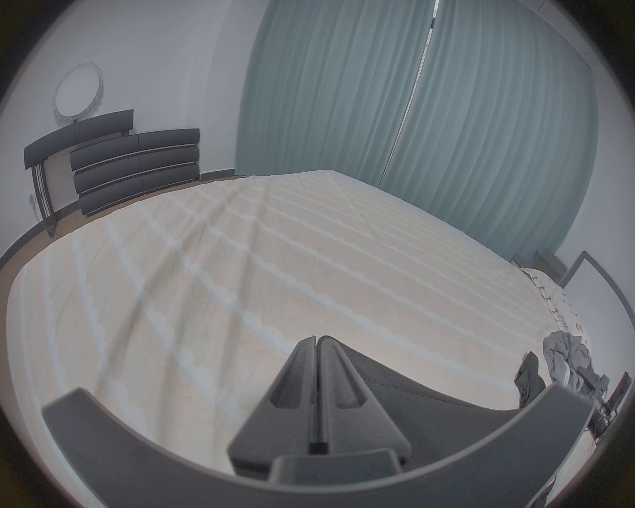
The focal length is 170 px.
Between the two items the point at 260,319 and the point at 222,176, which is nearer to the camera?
the point at 260,319

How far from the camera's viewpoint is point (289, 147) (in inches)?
56.58

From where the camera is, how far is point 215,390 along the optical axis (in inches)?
4.16

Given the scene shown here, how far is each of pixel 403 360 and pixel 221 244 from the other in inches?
11.75

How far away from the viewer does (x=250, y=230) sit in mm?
296

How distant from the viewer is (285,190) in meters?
0.510

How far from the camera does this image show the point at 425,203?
1.114 metres

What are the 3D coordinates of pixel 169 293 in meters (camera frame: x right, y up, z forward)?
(-0.170, -0.046, 0.159)

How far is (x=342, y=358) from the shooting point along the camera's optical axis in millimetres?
74

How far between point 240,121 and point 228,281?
2131mm

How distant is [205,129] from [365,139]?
1.528m

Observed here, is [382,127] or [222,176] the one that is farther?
[222,176]

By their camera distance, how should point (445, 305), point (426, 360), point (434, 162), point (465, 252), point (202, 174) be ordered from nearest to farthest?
point (426, 360) → point (445, 305) → point (465, 252) → point (434, 162) → point (202, 174)

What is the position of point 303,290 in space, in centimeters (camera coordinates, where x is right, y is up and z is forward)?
(-1.8, -4.8, 22.0)

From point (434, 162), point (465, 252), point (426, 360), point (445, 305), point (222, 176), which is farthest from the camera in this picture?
point (222, 176)

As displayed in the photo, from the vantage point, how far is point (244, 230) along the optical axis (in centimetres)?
29.3

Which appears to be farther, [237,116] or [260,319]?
[237,116]

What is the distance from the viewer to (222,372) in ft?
0.392

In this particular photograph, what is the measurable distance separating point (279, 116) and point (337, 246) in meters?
1.655

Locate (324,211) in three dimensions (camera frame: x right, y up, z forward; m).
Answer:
(0.021, 0.111, 0.447)

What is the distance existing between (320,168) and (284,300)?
1440 mm

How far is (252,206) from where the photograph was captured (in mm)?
371

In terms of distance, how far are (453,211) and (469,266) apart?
85.3 centimetres
